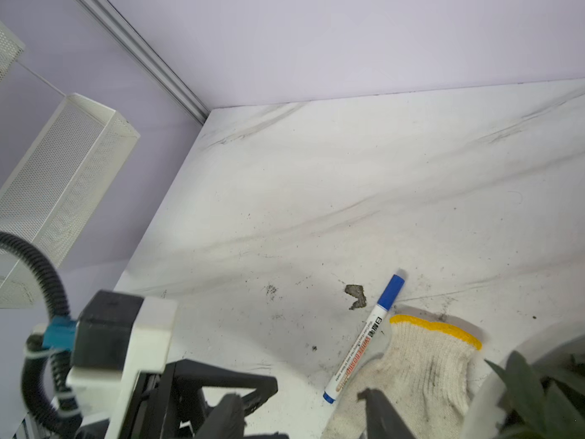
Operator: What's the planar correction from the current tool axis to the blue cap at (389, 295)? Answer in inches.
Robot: 3.7 to the right, 3.4 down
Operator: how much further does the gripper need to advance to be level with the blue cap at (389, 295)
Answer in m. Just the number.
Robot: 0.173
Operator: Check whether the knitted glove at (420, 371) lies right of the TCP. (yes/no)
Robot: yes
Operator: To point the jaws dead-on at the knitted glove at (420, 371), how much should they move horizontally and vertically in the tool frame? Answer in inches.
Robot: 4.3 to the right, 4.7 down
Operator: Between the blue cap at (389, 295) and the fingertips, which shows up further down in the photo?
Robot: the fingertips
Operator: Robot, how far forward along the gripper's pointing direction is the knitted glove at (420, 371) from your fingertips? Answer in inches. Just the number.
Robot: 4.5
